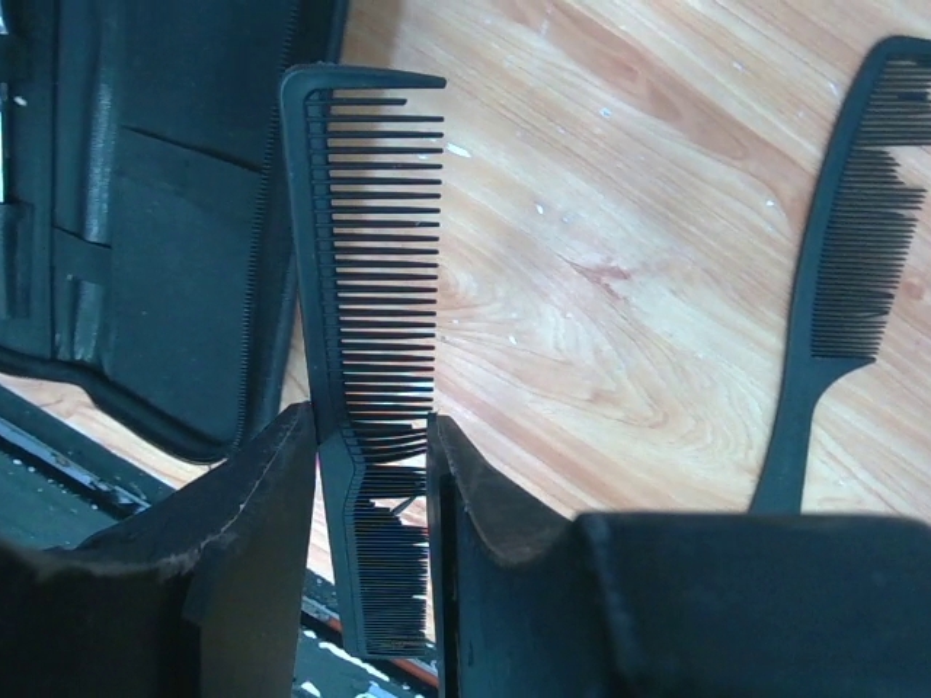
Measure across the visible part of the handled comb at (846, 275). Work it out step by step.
Actual size ≈ 3.7 cm
Edge pixels: (797, 260), (894, 290)
Size in the image = √((894 - 797)² + (290 - 260)²) = 102 px
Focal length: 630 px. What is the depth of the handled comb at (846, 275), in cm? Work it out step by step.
Distance = focal length × actual size / size in the image = 630 × 3.7 / 102 = 22.9 cm
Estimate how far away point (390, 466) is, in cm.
14.2
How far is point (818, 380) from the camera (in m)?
0.244
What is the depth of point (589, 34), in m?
0.214
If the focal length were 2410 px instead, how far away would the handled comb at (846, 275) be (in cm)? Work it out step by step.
Distance = focal length × actual size / size in the image = 2410 × 3.7 / 102 = 87.4 cm
